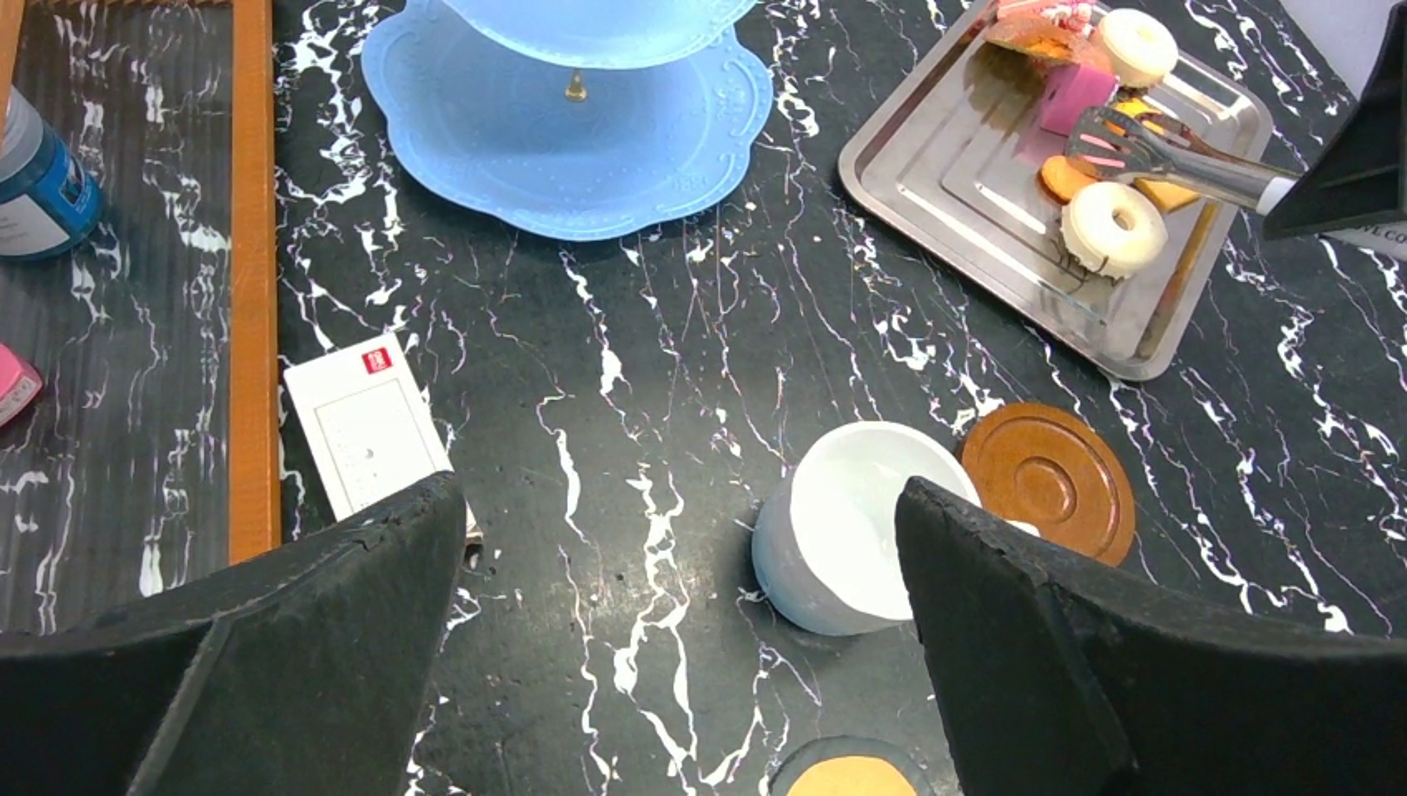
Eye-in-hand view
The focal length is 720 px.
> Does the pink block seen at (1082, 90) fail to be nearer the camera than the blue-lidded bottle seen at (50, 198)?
yes
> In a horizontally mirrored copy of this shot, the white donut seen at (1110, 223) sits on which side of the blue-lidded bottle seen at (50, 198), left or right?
left
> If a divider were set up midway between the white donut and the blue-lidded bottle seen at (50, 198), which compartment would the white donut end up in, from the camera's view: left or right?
right
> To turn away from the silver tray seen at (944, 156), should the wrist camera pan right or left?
left
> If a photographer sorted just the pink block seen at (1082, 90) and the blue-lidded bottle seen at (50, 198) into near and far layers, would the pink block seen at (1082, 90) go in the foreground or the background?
the background
